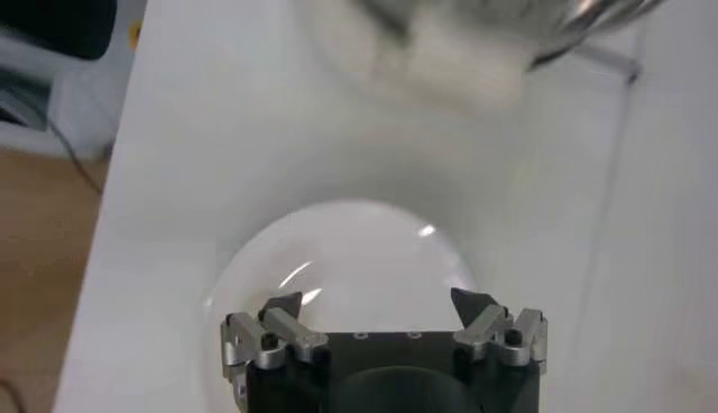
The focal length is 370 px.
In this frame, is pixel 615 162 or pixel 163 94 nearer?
pixel 163 94

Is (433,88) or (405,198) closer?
(433,88)

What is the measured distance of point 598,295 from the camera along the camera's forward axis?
50.9 cm

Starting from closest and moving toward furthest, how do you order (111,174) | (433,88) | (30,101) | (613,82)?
1. (433,88)
2. (111,174)
3. (613,82)
4. (30,101)

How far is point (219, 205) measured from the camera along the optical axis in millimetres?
382

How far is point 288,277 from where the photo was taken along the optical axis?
397 millimetres

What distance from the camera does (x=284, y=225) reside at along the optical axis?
1.231 ft

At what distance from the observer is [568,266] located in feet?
1.623

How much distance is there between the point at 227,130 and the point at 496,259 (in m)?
0.352

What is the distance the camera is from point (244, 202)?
38.8 centimetres

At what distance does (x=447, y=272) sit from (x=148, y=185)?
13.10 inches

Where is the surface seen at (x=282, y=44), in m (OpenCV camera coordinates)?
(-0.084, -0.178, 0.388)

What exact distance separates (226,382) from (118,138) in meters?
0.268

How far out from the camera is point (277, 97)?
39.1 cm

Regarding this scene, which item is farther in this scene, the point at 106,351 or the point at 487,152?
the point at 487,152

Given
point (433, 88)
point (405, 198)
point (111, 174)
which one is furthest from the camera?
point (405, 198)

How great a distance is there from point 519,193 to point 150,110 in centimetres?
43.1

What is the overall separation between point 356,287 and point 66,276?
0.992 m

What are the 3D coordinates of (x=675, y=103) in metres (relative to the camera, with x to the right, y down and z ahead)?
(0.450, -0.157, 0.523)

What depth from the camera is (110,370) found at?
14.35 inches

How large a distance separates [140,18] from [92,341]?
0.741 meters

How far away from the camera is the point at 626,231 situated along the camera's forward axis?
515mm

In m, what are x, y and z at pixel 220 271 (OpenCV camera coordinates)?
(-0.148, 0.060, 0.386)
